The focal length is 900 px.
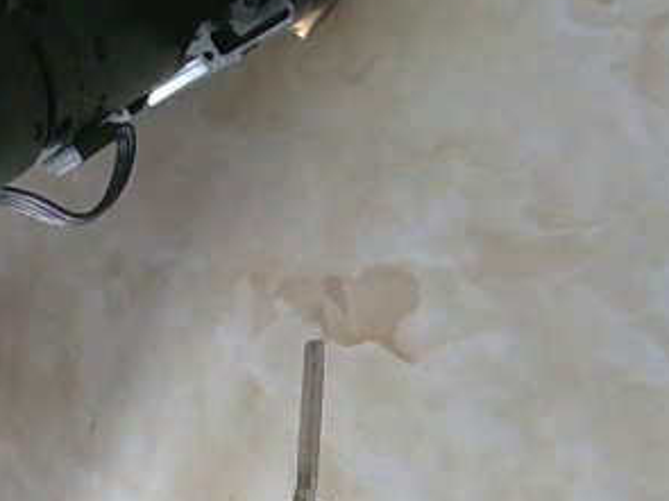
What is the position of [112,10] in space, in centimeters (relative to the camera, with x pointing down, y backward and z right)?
(-5.5, -20.2, -5.1)

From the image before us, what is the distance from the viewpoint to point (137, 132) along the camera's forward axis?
385 millimetres

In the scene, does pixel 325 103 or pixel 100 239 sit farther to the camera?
pixel 100 239

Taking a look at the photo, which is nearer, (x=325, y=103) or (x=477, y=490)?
(x=477, y=490)

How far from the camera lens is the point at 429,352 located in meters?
0.254

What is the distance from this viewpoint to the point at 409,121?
10.86 inches

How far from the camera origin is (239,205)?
327 mm

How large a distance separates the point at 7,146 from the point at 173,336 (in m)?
0.170

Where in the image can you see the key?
[302, 477]

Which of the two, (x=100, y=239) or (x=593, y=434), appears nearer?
(x=593, y=434)

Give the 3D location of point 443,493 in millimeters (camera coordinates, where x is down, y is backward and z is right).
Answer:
(65, -242, 29)

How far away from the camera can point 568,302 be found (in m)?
0.227

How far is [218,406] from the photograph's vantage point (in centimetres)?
31.3

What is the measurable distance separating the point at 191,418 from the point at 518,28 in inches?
6.91

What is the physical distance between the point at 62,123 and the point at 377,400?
0.123 meters

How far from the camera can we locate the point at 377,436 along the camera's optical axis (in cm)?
26.2

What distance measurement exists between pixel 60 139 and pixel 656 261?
0.462 ft

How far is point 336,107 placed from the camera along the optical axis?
11.77 inches
